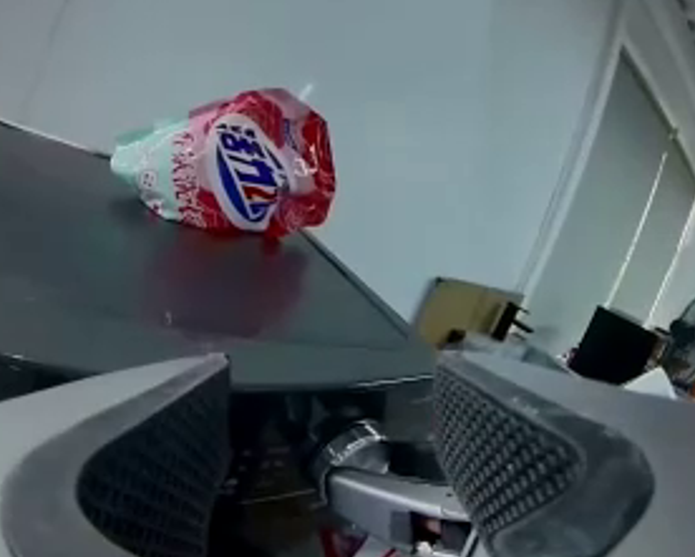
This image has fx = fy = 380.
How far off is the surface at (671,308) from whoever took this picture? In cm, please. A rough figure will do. 394 cm
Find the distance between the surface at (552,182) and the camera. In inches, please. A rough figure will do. 63 in
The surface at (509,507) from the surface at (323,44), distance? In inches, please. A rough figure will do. 40 in
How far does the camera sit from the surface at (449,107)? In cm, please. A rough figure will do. 113 cm
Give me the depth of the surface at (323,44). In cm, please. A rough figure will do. 85 cm
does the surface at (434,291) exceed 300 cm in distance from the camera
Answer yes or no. no
